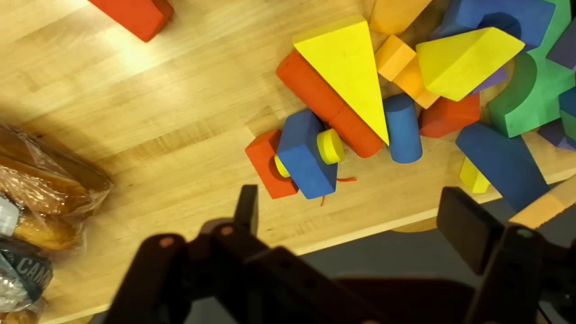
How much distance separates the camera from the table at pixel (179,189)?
480 millimeters
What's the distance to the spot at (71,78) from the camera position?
380 millimeters
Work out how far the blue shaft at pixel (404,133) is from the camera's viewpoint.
383 millimeters
